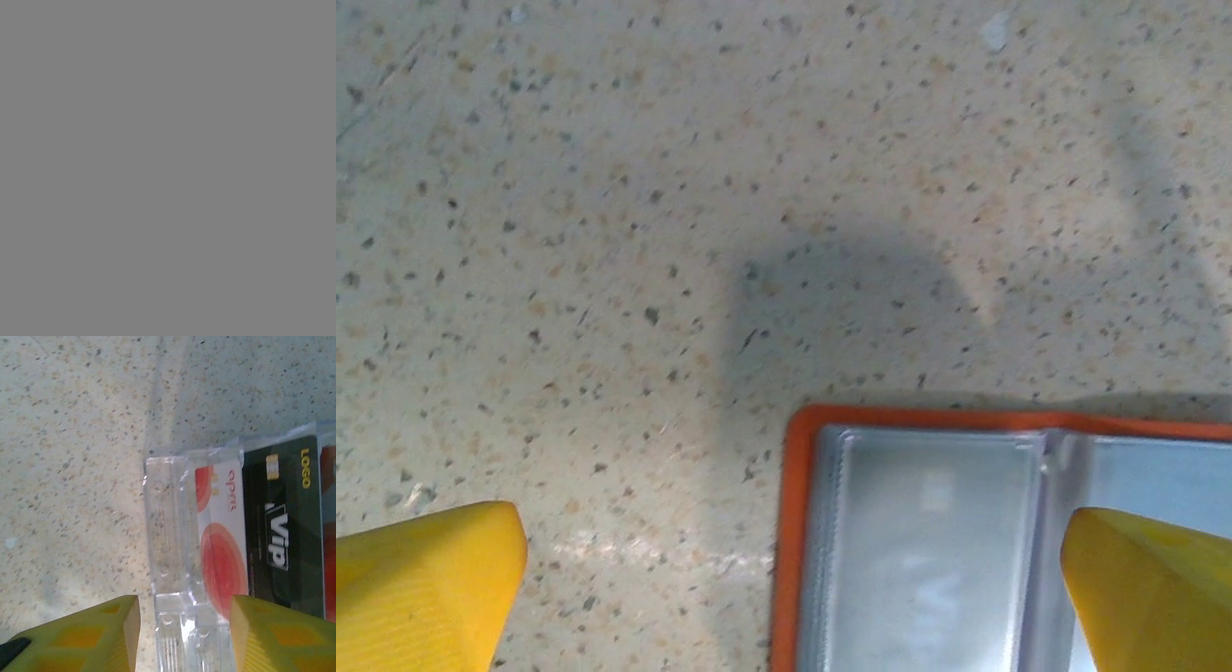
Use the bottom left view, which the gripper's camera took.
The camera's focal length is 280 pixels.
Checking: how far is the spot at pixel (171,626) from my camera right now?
20.6 centimetres
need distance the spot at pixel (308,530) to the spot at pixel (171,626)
13.7 centimetres
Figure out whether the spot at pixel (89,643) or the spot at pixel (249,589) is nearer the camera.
the spot at pixel (89,643)
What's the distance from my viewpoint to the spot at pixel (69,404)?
20.0 centimetres
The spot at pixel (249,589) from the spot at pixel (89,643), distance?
9.5 centimetres
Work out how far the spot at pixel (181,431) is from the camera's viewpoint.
19.9 centimetres
